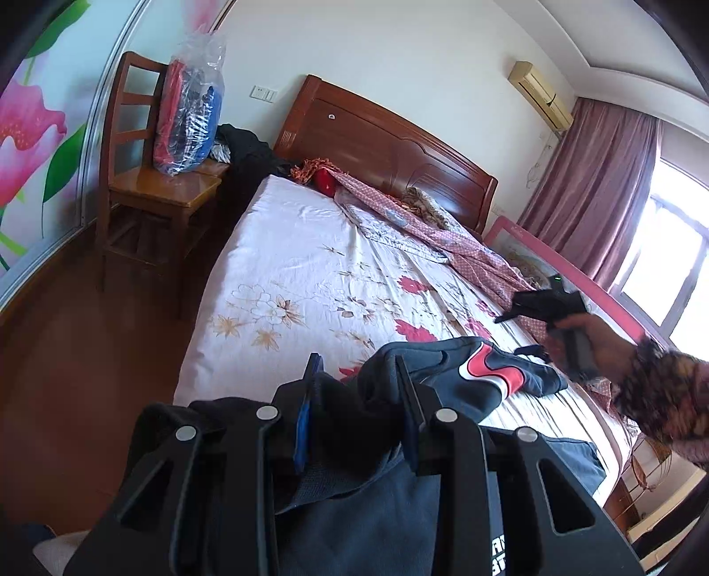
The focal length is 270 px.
- nearest pick (the brown headboard, the point at (134, 402)): The point at (134, 402)
- measured depth of the point at (295, 134): 1.450 m
- nearest pick (the point at (325, 115), the point at (189, 121)): The point at (189, 121)
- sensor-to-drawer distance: Drawer not found
- bed pixel: (309, 265)
- wooden chair (x, y): (150, 195)
